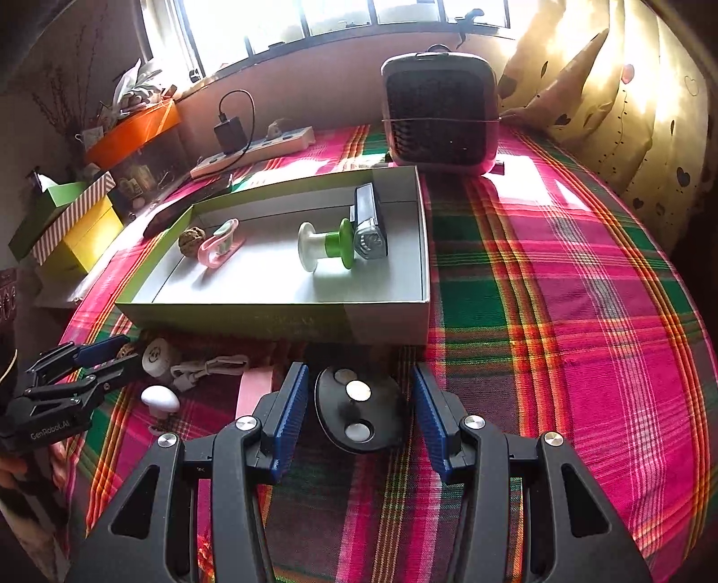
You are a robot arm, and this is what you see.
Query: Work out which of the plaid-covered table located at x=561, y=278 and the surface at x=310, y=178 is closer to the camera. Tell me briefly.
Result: It's the plaid-covered table located at x=561, y=278.
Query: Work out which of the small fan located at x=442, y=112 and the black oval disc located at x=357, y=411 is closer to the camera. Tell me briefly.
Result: It's the black oval disc.
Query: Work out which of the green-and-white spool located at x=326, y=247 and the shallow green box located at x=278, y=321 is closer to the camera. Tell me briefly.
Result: It's the shallow green box.
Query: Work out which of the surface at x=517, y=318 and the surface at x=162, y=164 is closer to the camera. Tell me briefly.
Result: It's the surface at x=517, y=318.
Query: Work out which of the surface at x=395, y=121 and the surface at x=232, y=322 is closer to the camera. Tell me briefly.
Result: It's the surface at x=232, y=322.
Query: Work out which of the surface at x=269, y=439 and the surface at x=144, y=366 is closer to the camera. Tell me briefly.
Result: It's the surface at x=269, y=439.
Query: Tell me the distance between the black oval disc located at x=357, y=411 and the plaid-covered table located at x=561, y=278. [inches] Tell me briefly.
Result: Around 6.3 in, point to point.
